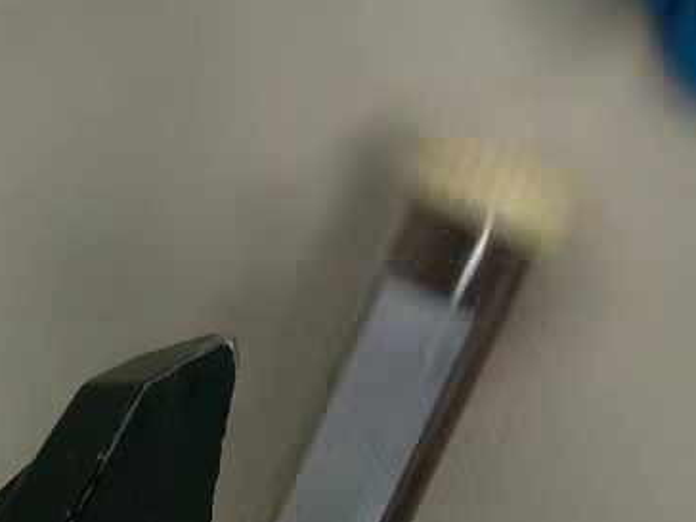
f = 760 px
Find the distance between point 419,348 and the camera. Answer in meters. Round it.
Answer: Approximately 0.14 m.
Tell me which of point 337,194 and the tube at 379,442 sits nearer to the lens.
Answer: The tube at 379,442 is closer.
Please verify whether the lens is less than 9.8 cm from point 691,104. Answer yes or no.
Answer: No
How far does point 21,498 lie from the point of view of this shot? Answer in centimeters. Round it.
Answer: 6 cm from the camera.
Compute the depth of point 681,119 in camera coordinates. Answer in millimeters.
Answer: That's 152 mm.
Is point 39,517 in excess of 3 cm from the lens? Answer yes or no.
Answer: Yes
